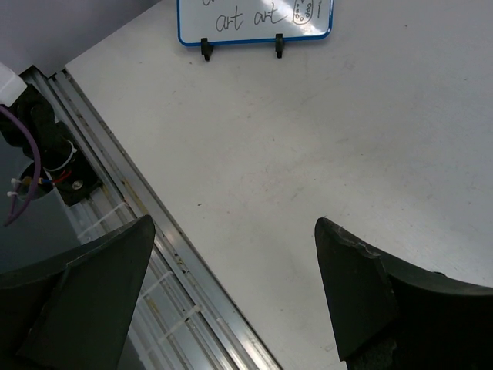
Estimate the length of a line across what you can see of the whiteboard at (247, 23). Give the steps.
Physical span ≈ 29.6 cm
Opposite edges: (178, 23), (331, 23)
Apparent span = 331 - 178 = 153 px
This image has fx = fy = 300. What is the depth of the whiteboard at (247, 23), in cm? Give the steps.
Distance from the camera = focal length × physical span / apparent span = 300 × 29.6 / 153 = 58.0 cm
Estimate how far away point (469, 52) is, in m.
0.484
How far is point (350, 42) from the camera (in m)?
0.546
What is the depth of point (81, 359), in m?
0.086
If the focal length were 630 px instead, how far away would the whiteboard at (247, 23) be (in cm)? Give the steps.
Distance from the camera = focal length × physical span / apparent span = 630 × 29.6 / 153 = 121.9 cm
